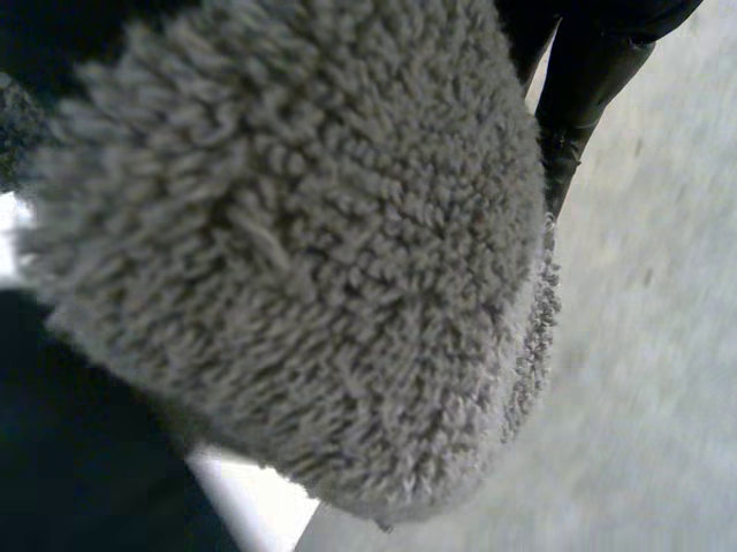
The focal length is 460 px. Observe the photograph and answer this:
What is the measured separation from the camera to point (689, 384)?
0.440 meters

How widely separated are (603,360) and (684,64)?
12.40 inches

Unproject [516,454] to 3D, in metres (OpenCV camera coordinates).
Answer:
(0.154, 0.185, 0.458)

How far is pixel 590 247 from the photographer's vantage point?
46.2cm

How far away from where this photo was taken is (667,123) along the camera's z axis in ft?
1.509

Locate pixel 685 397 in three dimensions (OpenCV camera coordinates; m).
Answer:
(0.314, 0.123, 0.439)

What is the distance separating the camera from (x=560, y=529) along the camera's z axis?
0.447 m

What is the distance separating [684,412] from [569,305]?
148 millimetres

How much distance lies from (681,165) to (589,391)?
24.8 cm

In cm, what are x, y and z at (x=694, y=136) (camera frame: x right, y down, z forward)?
(33.5, -13.8, 45.5)

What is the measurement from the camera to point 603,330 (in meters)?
0.454

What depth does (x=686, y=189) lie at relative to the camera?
453 mm

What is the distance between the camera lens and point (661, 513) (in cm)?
43.5

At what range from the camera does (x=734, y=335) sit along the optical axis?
43.7 centimetres

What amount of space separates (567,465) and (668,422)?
4.17 inches

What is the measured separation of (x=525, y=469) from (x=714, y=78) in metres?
0.441

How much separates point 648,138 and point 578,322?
0.203m

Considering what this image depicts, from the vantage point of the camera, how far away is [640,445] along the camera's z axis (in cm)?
44.2
